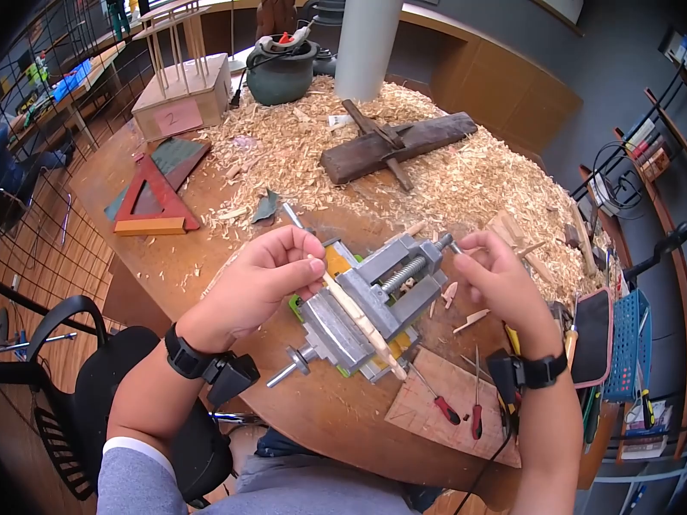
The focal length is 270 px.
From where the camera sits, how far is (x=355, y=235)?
41.6 cm

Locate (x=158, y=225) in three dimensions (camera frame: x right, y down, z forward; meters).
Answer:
(-0.314, -0.054, 0.367)

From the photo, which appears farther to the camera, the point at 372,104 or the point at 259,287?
the point at 372,104

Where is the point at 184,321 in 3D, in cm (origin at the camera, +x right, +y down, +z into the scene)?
(-14.9, 6.0, 20.9)

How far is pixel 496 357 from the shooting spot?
256mm

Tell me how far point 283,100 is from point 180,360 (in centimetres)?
51.3

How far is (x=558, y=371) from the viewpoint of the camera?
0.637ft

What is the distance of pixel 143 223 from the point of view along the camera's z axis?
0.366 m

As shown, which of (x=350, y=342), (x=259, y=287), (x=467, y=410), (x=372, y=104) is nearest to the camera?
(x=259, y=287)

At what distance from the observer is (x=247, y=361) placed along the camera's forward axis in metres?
0.237

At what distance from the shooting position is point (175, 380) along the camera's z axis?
0.218m

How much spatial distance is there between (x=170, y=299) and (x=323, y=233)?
0.262m

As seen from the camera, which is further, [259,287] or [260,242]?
[260,242]

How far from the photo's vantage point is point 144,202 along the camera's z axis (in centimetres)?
39.1

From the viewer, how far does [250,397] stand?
30.1cm

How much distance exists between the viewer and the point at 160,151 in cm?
43.6

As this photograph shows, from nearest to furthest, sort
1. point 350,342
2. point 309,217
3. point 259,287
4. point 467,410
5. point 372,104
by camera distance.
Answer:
point 259,287 → point 350,342 → point 467,410 → point 309,217 → point 372,104

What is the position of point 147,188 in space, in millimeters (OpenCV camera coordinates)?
(-380, -133, 396)

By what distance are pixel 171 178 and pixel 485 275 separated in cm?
53.1

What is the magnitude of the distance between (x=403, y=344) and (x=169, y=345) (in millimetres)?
263

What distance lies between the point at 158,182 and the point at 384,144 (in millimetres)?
433

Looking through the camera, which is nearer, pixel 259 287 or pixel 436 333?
pixel 259 287

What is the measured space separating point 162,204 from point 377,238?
38.7 centimetres
